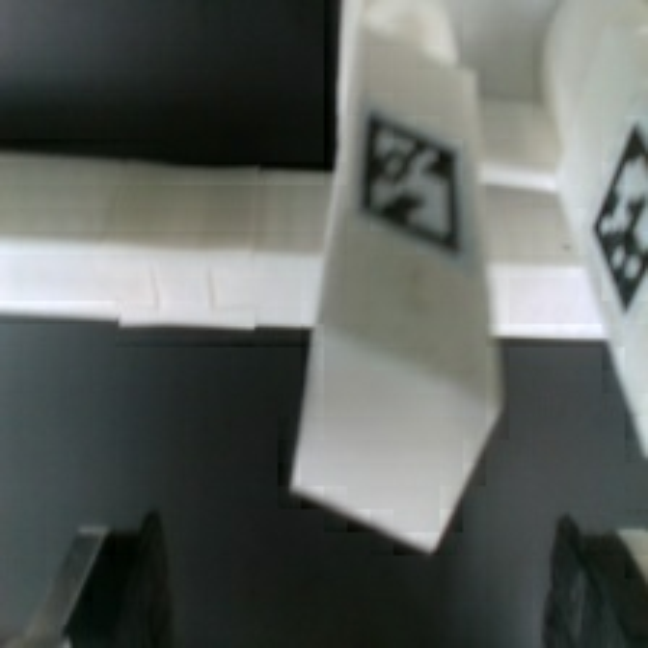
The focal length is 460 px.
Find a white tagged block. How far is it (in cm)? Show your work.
Pixel: (400, 403)
Edges: (326, 281), (487, 304)
Apparent span = √((487 - 326)² + (304 - 281)²) = 163 px
Real span ≈ 2.9 cm
Depth = focal length × real span / apparent span = 460 × 2.9 / 163 = 8.2 cm
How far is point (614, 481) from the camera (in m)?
0.256
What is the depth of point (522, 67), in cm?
16.1
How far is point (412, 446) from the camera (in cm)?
8.2
